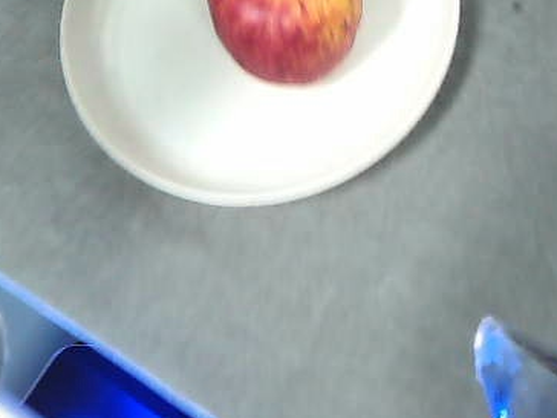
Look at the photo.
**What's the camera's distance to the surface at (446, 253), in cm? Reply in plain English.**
I'd say 33 cm.

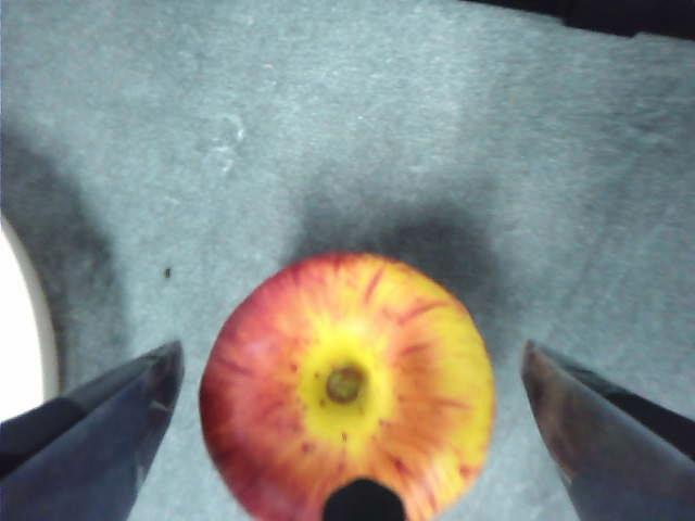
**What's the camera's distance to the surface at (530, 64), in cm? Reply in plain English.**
I'd say 17 cm.

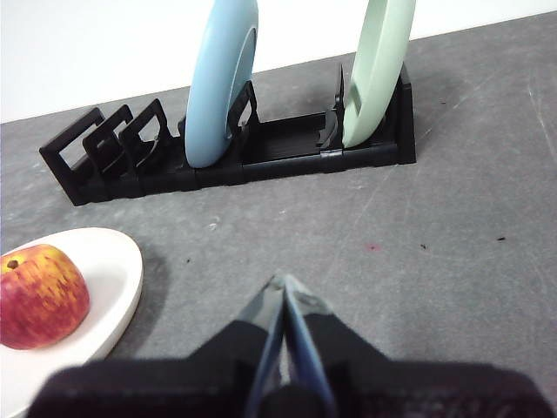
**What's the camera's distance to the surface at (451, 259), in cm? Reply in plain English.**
I'd say 27 cm.

